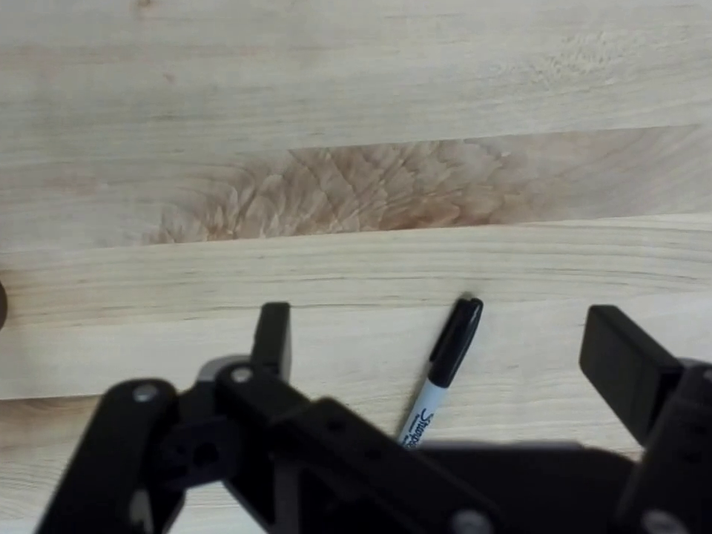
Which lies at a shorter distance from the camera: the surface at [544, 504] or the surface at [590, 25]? Between the surface at [544, 504] and the surface at [590, 25], the one closer to the camera is the surface at [544, 504].
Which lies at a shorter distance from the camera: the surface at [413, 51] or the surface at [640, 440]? Between the surface at [413, 51] and the surface at [640, 440], the one closer to the camera is the surface at [640, 440].
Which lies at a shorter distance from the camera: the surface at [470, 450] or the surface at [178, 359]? Between the surface at [470, 450] and the surface at [178, 359], the one closer to the camera is the surface at [470, 450].
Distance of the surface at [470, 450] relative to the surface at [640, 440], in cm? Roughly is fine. From the surface at [640, 440] to the surface at [470, 450] it is 6 centimeters.
